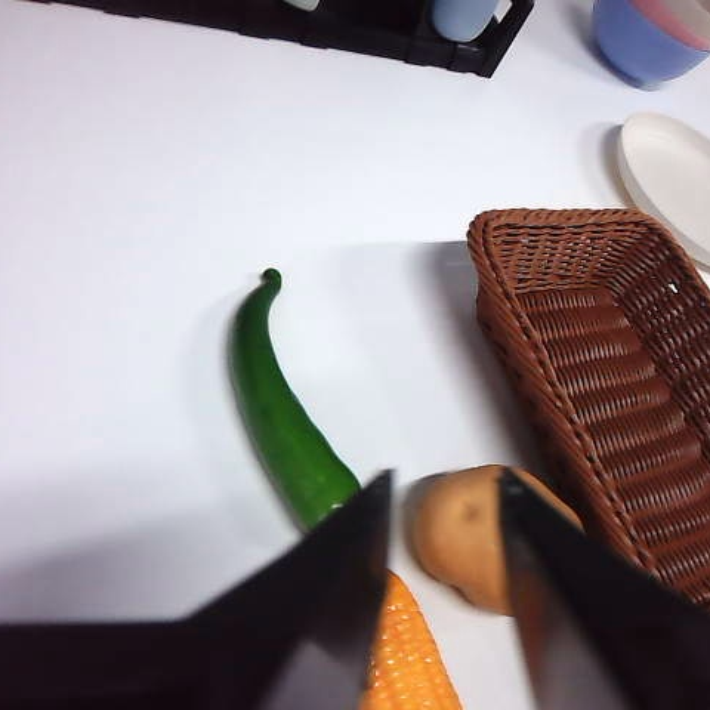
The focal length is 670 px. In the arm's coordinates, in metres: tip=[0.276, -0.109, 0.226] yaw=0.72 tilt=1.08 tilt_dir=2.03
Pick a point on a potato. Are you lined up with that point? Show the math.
Potato: at (472, 540)
Spot straight below the gripper: (232, 697)
Error right in the picture ≈ 0.086 m
Error up in the picture ≈ 0.062 m
Picture right, in the arm's axes = (cos(yaw), sin(yaw)) = (cos(0.72), sin(0.72)) = (0.752, 0.659)
Picture up, in the arm's axes = (-sin(yaw), cos(yaw)) = (-0.659, 0.752)
Move = error right * picture right + error up * picture up = 0.086 * (0.752, 0.659) + 0.062 * (-0.659, 0.752) = (0.024, 0.103) m
New position = tip + move = (0.276, -0.109) + (0.024, 0.103) = (0.300, -0.006) m
Length of the move = sqrt(0.024^2 + 0.103^2) = 0.106 m
Lined up (within 0.02 m)? 0.106 >= 0.02, so no
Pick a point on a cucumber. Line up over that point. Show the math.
Cucumber: at (289, 407)
Spot straight below the gripper: (232, 697)
Error right in the picture ≈ -0.004 m
Error up in the picture ≈ 0.119 m
Picture right, in the arm's axes = (cos(yaw), sin(yaw)) = (cos(0.72), sin(0.72)) = (0.752, 0.659)
Picture up, in the arm's axes = (-sin(yaw), cos(yaw)) = (-0.659, 0.752)
Move = error right * picture right + error up * picture up = -0.004 * (0.752, 0.659) + 0.119 * (-0.659, 0.752) = (-0.081, 0.087) m
New position = tip + move = (0.276, -0.109) + (-0.081, 0.087) = (0.195, -0.022) m
Length of the move = sqrt((-0.081)^2 + 0.087^2) = 0.119 m
Lined up before the move (within 0.02 m)? 0.119 >= 0.02, so no
